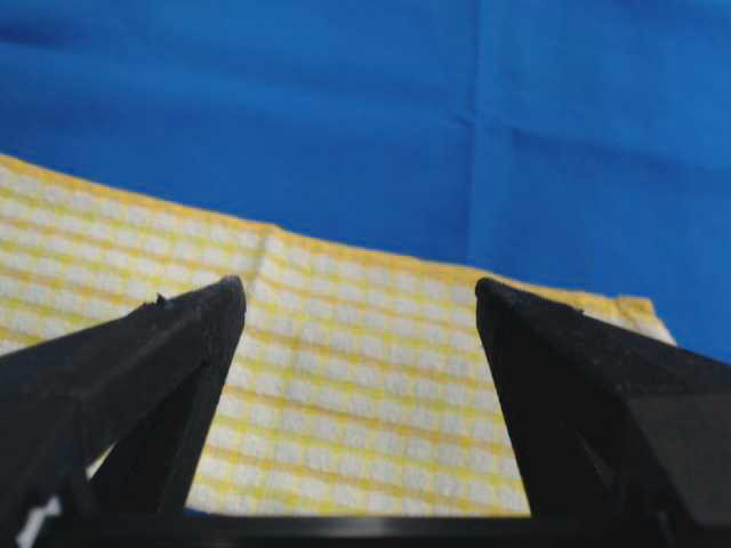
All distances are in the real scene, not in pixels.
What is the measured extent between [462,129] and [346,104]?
66mm

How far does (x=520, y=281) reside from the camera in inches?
14.35

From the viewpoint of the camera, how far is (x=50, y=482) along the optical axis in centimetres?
9.0

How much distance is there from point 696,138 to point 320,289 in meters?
0.26

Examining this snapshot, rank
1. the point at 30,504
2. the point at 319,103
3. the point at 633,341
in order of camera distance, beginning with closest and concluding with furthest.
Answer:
the point at 30,504, the point at 633,341, the point at 319,103

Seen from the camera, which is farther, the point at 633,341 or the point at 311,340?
the point at 311,340

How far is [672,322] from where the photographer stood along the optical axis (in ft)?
1.20

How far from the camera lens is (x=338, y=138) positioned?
393 millimetres

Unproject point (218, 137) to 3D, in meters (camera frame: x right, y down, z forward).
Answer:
(-0.070, -0.069, 0.382)

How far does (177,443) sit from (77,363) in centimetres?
3.4

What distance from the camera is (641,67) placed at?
45.2 centimetres

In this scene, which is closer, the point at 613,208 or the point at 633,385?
the point at 633,385

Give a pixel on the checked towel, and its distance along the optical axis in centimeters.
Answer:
[355, 378], 31.4 centimeters

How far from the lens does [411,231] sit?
0.37 m

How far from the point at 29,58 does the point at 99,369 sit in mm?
344

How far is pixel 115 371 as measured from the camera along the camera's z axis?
0.333 ft

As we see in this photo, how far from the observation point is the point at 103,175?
36.0cm

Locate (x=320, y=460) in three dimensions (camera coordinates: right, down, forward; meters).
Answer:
(-0.013, 0.078, 0.297)
